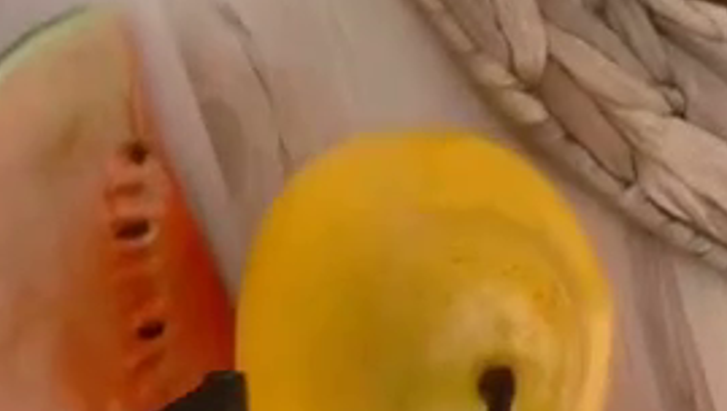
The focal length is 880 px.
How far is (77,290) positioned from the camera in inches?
6.56

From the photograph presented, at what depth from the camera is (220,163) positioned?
0.191m

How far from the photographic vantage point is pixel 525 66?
186 millimetres

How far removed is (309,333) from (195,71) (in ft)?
0.225

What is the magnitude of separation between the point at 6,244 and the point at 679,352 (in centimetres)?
15.2

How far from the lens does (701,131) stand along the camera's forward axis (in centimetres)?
19.1

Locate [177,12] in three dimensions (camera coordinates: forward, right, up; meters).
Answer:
(0.187, -0.038, 0.039)

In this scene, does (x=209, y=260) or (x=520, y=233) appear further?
(x=209, y=260)

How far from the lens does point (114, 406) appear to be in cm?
16.8

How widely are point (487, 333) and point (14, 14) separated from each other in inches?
4.56

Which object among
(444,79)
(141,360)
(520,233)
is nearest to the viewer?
(520,233)

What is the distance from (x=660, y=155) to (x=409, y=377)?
0.288ft

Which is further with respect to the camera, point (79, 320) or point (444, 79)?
point (444, 79)

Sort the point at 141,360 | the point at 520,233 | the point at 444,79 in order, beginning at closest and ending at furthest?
the point at 520,233 → the point at 141,360 → the point at 444,79

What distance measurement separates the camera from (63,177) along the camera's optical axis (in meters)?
0.168

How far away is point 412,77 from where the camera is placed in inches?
7.60

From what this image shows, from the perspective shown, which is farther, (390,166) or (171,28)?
(171,28)

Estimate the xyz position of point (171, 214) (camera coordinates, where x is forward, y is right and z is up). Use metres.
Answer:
(0.182, -0.038, -0.002)

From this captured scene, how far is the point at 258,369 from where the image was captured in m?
0.156

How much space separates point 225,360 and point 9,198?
5.3 cm

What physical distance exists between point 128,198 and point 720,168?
0.128 meters

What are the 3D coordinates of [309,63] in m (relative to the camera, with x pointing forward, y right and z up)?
(0.191, -0.011, 0.030)

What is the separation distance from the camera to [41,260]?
163mm
